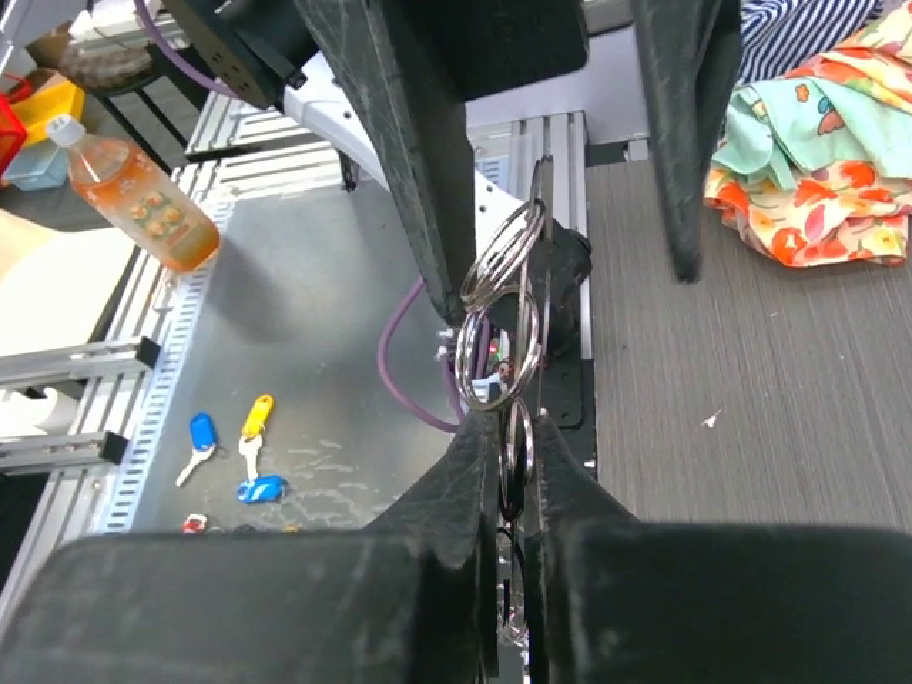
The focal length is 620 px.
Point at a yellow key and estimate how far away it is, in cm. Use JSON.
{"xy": [257, 419], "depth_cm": 62.7}
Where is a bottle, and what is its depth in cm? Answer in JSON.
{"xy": [121, 184], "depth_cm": 64.4}
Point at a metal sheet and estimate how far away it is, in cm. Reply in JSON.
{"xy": [315, 271], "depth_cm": 72.0}
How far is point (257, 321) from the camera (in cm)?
70.1
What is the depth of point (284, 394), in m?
0.643
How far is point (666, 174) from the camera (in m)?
0.119
